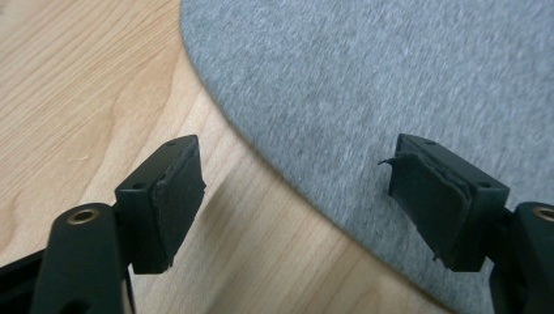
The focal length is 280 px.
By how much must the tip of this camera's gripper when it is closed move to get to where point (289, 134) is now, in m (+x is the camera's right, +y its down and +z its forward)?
(-0.005, -0.011, 0.005)

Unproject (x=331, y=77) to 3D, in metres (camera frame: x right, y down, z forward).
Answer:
(0.024, -0.035, 0.126)

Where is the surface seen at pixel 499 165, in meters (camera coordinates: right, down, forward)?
(0.087, 0.003, 0.110)

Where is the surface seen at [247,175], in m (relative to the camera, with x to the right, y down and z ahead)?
(-0.012, 0.007, 0.113)

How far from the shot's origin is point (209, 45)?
13.8 cm

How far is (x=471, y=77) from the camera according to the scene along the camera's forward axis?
126mm

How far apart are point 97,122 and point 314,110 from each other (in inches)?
3.75

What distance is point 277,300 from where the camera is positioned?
95 mm

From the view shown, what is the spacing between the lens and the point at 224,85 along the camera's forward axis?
5.05 inches

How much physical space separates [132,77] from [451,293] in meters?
0.156

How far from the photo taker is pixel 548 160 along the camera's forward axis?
111mm

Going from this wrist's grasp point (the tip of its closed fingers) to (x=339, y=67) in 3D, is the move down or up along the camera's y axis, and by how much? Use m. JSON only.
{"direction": "up", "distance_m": 0.043}

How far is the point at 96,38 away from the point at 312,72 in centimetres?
11.3

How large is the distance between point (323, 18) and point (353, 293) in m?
0.124

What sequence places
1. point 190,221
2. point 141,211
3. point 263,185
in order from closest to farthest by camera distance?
point 141,211 → point 190,221 → point 263,185

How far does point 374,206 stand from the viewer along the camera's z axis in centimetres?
10.5

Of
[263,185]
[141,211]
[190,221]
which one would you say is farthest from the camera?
[263,185]

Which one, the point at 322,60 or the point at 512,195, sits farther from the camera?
the point at 322,60

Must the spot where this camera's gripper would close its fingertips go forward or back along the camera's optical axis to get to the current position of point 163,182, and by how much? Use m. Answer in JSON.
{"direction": "back", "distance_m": 0.042}

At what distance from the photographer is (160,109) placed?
0.126m

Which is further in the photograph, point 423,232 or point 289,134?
point 289,134

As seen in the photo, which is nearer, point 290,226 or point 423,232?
point 423,232

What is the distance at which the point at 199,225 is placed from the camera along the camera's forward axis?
0.106 m

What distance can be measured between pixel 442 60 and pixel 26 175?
0.186 m

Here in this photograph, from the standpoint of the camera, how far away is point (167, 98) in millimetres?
129

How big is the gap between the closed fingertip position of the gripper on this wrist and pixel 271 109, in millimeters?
27

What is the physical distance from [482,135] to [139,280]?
14.3 cm
